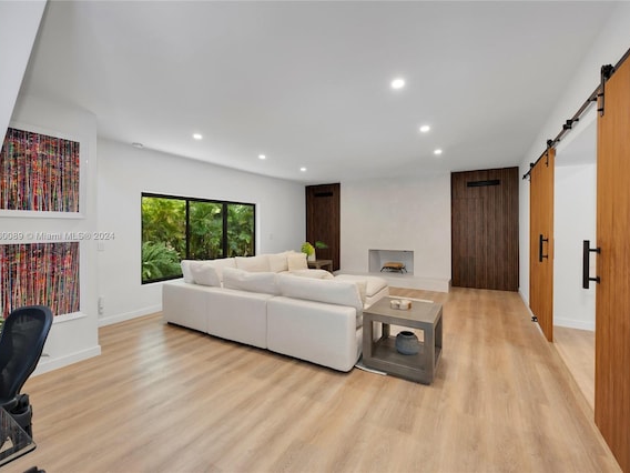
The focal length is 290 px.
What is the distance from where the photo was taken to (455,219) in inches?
250

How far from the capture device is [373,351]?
280 cm

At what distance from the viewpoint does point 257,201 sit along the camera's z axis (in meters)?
6.76

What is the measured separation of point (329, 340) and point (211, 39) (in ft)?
8.22

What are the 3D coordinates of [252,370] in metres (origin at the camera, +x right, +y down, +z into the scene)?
(-0.58, 1.25, 2.71)

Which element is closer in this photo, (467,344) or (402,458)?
(402,458)

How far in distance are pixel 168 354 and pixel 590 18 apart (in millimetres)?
4337

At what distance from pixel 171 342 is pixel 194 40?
3.08 m

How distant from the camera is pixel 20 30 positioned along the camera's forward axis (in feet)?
5.71

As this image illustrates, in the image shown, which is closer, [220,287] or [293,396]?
[293,396]

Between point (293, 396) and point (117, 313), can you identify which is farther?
point (117, 313)

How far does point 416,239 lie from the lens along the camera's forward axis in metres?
6.69

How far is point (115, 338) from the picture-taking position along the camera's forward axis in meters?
3.62

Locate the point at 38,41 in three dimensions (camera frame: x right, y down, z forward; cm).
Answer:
(-184, -130, 201)

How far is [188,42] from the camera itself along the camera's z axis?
197 centimetres

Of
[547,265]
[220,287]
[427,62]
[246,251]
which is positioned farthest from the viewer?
[246,251]

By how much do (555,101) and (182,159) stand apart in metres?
5.25

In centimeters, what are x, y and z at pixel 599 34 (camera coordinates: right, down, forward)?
(184, -130, 177)

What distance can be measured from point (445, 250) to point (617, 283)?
5.05 meters

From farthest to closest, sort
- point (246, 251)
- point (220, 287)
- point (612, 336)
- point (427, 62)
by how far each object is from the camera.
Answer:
point (246, 251) → point (220, 287) → point (427, 62) → point (612, 336)

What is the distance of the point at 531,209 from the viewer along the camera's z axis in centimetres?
390

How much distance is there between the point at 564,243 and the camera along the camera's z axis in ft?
11.1

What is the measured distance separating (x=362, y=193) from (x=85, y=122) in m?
5.57
